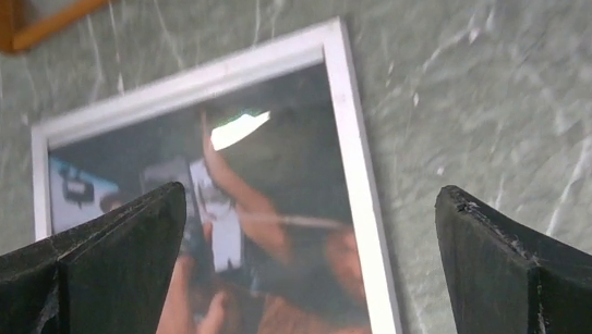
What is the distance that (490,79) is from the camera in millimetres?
391

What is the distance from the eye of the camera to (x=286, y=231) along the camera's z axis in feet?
1.55

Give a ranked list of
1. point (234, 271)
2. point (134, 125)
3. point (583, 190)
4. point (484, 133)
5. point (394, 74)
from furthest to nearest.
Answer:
point (134, 125), point (234, 271), point (394, 74), point (484, 133), point (583, 190)

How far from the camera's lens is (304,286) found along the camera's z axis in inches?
18.05

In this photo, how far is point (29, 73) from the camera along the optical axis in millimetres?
673

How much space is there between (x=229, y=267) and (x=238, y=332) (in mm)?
64

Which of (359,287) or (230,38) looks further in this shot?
(230,38)

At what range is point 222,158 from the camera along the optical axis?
51.1cm

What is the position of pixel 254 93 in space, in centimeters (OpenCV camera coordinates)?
(-4.3, -7.8, 49.9)

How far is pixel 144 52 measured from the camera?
0.58 m

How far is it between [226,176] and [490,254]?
425mm

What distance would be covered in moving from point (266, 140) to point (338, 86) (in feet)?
0.32

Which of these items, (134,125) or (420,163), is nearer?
(420,163)

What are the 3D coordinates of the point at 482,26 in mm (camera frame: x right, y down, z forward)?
(163, -123, 396)

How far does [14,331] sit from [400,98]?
38.8 centimetres

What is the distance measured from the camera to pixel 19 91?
68.0cm

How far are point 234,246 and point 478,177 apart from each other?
9.88 inches

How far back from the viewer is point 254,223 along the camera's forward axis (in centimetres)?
48.9

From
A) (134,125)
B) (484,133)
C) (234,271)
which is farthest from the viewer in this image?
(134,125)

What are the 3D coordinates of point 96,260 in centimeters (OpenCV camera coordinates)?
(-3.9, 1.8, 9.8)

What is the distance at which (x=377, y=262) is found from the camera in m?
0.42

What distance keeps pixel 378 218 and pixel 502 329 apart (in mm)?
337

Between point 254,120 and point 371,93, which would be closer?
point 371,93
